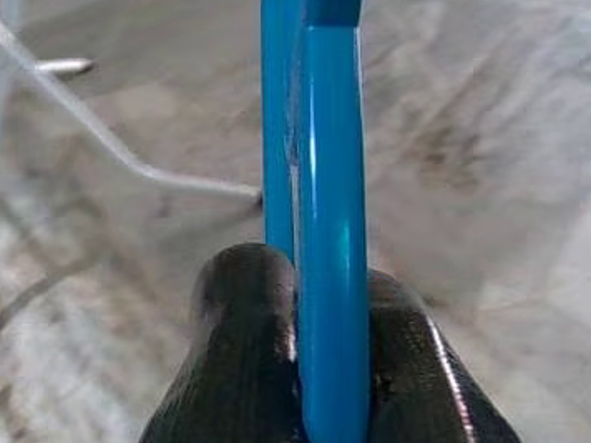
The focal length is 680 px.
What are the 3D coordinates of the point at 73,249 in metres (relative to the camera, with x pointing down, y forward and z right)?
(0.043, 1.016, -0.338)

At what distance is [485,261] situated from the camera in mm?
1030

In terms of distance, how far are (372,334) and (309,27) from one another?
0.105 ft

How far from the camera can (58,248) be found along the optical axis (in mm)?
1018

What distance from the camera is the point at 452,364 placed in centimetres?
6.8

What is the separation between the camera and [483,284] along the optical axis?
998 millimetres

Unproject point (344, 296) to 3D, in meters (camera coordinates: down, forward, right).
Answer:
(0.007, 0.063, 0.005)

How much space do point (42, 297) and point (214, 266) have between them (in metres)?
0.94

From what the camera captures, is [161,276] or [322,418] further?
[161,276]

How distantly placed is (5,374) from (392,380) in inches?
35.51

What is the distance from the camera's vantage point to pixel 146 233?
3.432 feet

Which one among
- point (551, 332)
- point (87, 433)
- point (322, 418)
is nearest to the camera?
point (322, 418)

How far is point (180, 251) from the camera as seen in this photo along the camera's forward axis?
1.02 meters

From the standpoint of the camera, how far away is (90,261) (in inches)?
39.38

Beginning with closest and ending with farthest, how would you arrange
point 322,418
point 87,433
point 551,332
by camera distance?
point 322,418 < point 87,433 < point 551,332

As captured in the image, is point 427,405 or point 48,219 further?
point 48,219

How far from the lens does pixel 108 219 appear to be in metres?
1.06

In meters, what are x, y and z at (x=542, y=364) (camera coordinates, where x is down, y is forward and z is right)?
(0.190, 0.906, 0.327)

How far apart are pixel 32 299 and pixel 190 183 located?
28.1cm

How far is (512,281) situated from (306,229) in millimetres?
996

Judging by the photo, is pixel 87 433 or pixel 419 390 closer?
pixel 419 390

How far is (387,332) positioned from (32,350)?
35.69 inches

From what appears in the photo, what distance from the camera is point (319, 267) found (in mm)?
64
